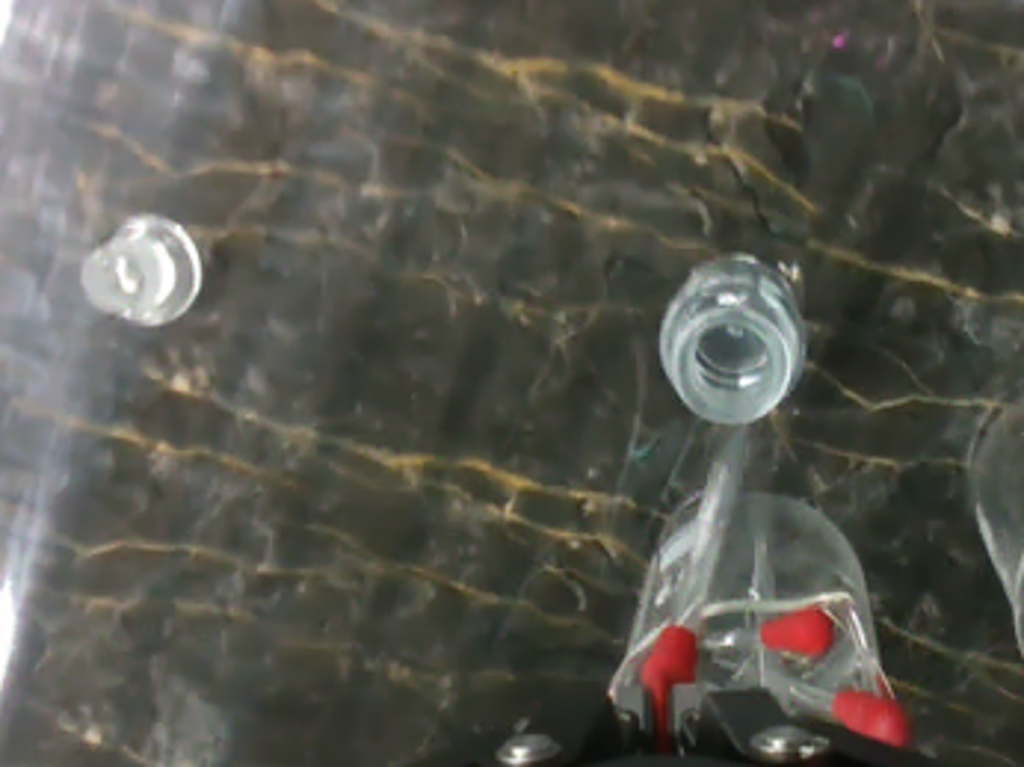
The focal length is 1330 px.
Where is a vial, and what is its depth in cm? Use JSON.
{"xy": [735, 321], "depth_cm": 38.7}
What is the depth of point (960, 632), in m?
0.474
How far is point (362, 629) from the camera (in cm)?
49.1
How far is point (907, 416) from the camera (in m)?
0.460
